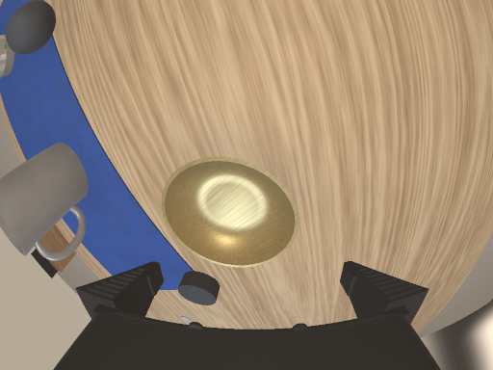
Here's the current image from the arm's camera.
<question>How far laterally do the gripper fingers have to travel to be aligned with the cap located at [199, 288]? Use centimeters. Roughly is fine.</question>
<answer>left by 6</answer>
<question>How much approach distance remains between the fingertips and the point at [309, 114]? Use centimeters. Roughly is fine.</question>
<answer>5</answer>
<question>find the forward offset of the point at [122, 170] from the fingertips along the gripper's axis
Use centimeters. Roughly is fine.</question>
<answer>8</answer>
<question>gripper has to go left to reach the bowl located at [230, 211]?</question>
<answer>yes</answer>
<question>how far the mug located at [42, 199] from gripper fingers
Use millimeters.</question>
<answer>198</answer>
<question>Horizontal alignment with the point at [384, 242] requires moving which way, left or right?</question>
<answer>right</answer>
